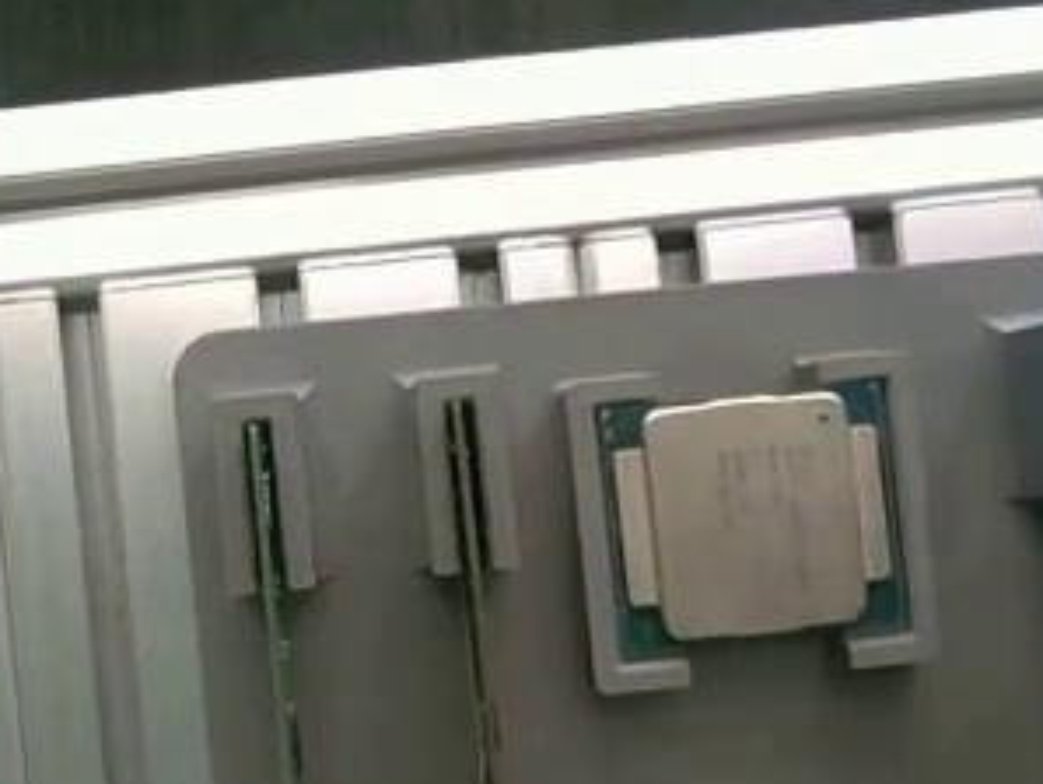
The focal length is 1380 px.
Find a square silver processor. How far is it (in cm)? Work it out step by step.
Position in the image: (754, 477)
Opposite edges: (745, 401), (766, 635)
Size in pixels = √((766 - 745)² + (635 - 401)²) = 235 px
True size ≈ 4.3 cm
Distance = focal length · true size / size in pixels = 1380 · 4.3 / 235 = 25.3 cm
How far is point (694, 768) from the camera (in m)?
0.263
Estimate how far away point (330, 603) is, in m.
0.263
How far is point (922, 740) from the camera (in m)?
0.264
